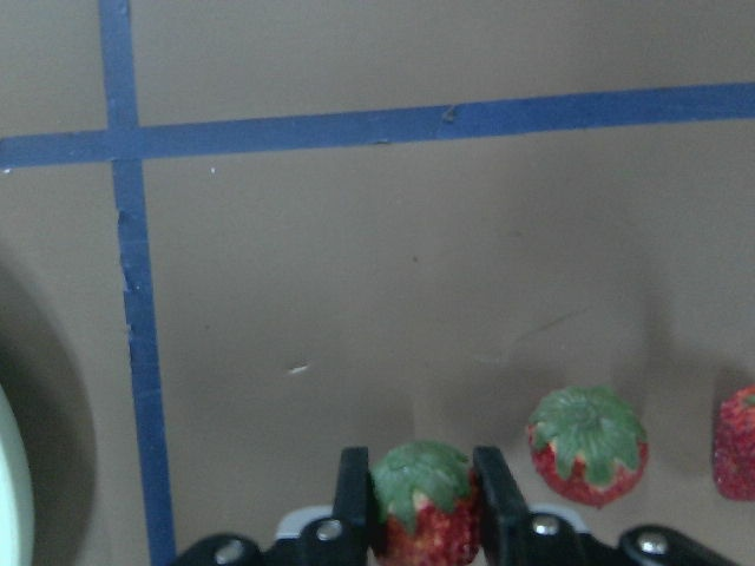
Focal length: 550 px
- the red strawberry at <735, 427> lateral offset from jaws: Right by 8.4 cm
